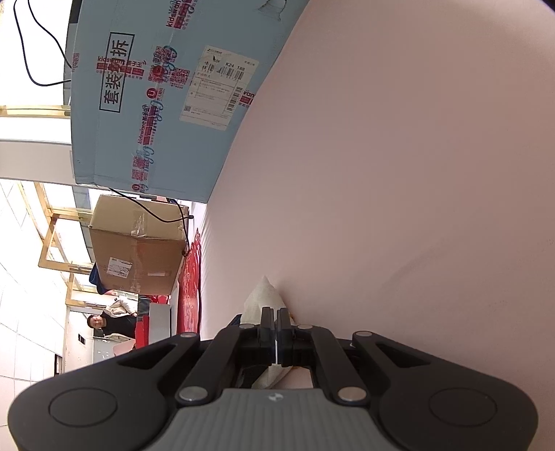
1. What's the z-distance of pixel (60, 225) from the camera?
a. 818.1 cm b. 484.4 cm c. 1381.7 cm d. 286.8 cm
d
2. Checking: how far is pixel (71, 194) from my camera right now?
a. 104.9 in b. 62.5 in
a
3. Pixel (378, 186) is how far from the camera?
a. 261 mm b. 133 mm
b
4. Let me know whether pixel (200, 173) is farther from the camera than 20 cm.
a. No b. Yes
b
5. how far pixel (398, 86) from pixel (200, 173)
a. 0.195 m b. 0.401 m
b
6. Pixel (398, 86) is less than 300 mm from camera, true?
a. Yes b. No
a
